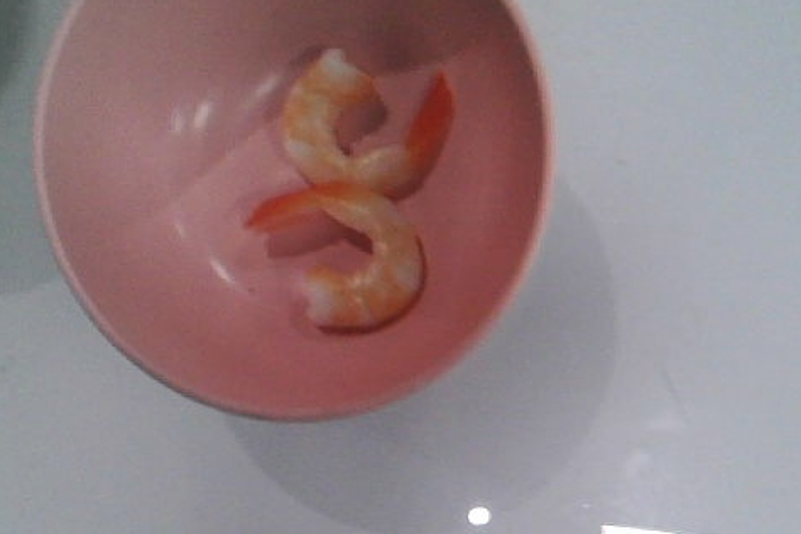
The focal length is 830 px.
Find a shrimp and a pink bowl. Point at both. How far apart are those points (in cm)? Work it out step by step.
Shrimp: at (359, 299), depth ≈ 25.4 cm
Pink bowl: at (164, 88), depth ≈ 24.4 cm
Gap in the image plane ≈ 8.2 cm
Depth gap = 25.4 − 24.4 = 1.0 cm
Straight-line distance = √(gap in the image plane² + depth gap²) = √(8.2² + 1.0²) = 8.3 cm
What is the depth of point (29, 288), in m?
0.287
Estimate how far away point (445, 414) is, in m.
0.274
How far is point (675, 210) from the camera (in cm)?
26.4
